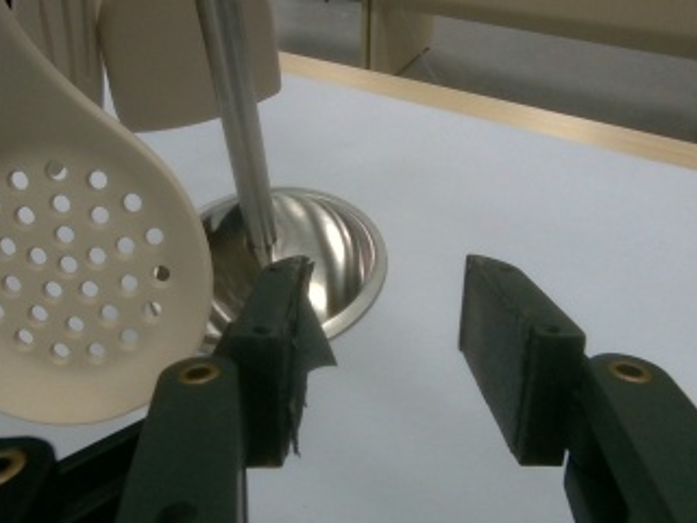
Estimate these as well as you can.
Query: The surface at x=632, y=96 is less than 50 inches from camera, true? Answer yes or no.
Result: No.
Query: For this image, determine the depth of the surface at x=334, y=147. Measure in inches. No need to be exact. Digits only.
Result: 15
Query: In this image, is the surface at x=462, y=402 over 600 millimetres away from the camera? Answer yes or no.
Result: No.
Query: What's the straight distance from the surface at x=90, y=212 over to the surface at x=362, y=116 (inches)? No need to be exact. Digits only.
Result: 13
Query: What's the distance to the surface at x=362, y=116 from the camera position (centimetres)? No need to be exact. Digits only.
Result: 43
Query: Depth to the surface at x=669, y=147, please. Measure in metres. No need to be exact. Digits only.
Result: 0.42
